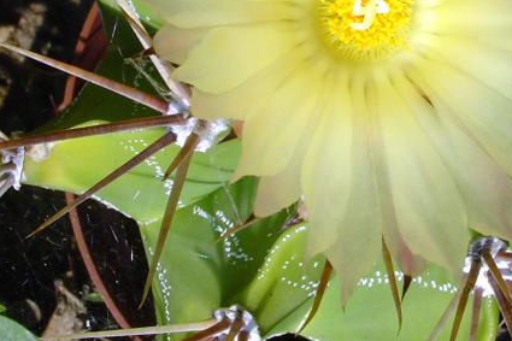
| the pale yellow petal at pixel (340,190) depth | 23.3 cm |
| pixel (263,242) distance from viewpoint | 27.3 cm |
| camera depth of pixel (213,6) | 23.0 cm |
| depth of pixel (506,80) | 24.3 cm |
